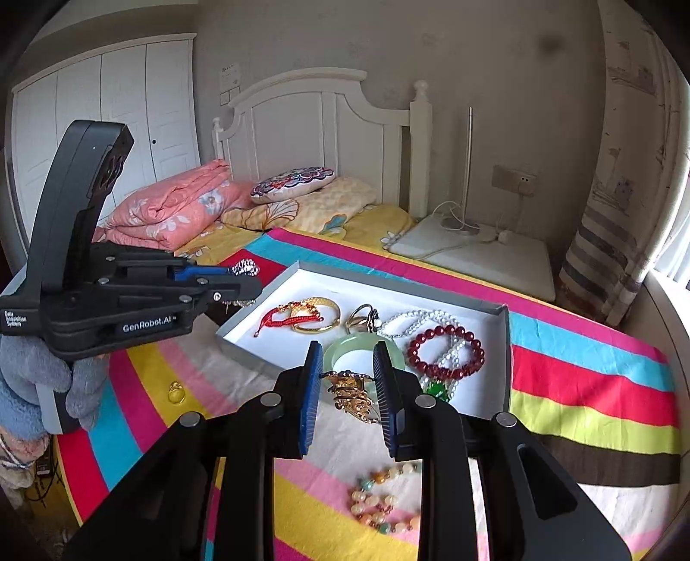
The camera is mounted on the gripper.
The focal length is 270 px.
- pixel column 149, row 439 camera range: 174 mm
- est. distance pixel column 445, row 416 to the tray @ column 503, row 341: 235 mm
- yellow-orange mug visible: No
